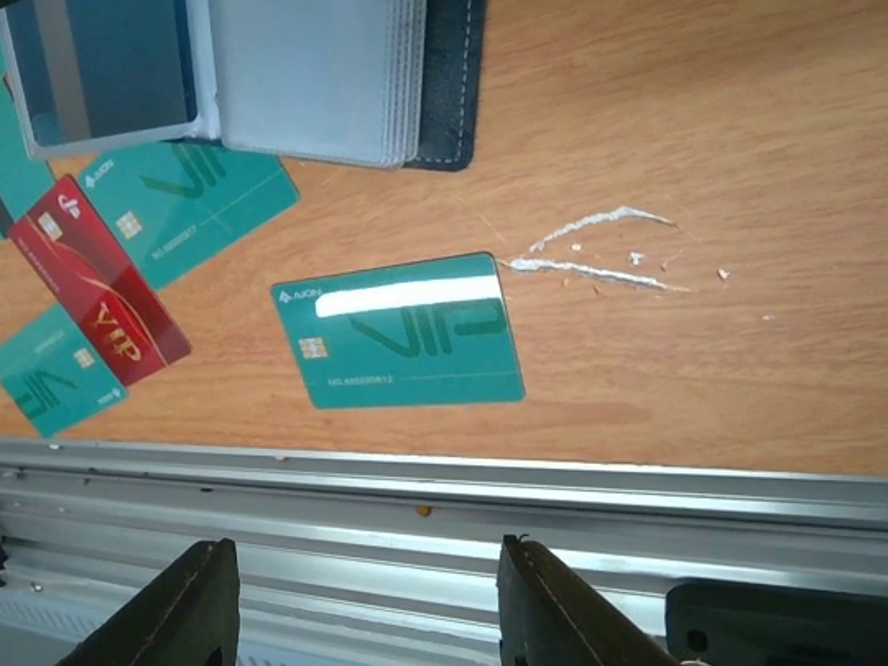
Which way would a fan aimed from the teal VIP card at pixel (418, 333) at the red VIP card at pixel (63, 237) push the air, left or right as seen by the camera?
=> left
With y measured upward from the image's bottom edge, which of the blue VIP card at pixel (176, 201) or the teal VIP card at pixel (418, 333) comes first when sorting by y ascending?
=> the teal VIP card
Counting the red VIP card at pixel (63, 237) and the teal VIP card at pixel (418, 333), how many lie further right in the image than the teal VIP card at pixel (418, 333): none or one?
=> none
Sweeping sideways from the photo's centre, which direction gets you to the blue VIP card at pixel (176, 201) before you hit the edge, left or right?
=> left
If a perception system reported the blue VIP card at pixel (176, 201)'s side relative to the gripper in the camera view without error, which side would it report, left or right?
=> left
